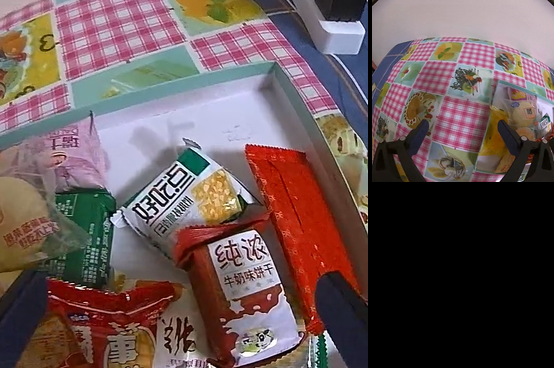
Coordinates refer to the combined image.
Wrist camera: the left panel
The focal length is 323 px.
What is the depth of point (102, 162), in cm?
22.5
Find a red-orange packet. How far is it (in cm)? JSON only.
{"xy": [100, 358], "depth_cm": 12.1}
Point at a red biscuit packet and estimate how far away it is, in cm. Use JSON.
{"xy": [241, 296], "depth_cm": 14.4}
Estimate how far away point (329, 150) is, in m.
0.197
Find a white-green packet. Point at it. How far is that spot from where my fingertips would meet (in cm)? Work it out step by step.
Where the fingertips would meet: at (181, 264), depth: about 12.9 cm
White-green packet: at (189, 201), depth: about 19.1 cm
Forward = object depth - fingertip depth = 19.1 - 12.9 = 6.2 cm
Right of the fingertips: about 0.5 cm
Down from the fingertips: about -2.1 cm
Total distance = sqrt(forward^2 + right^2 + down^2) = sqrt(6.2^2 + 0.5^2 + (-2.1)^2) = 6.6 cm
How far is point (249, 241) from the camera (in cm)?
16.0
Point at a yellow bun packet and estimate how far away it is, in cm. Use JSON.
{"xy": [6, 227], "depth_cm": 15.5}
